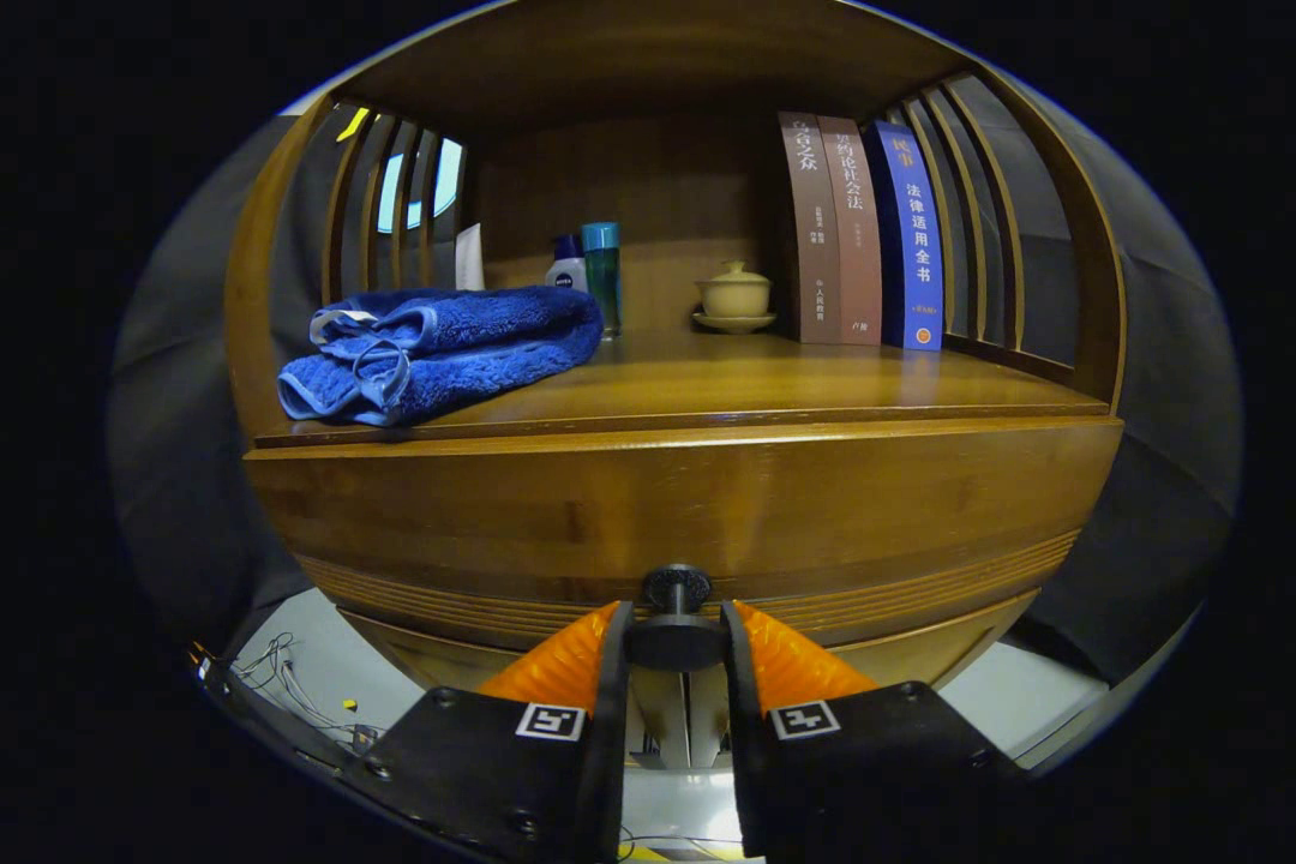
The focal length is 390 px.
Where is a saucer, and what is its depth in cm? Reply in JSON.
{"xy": [736, 324], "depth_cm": 35.2}
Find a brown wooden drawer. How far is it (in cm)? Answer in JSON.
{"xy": [671, 510], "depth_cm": 12.7}
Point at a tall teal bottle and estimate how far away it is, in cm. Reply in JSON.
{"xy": [601, 276], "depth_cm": 34.9}
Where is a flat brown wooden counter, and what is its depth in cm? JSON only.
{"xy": [767, 384], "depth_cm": 16.5}
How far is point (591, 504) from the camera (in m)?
0.13
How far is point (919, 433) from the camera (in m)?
0.12
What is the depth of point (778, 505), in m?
0.13
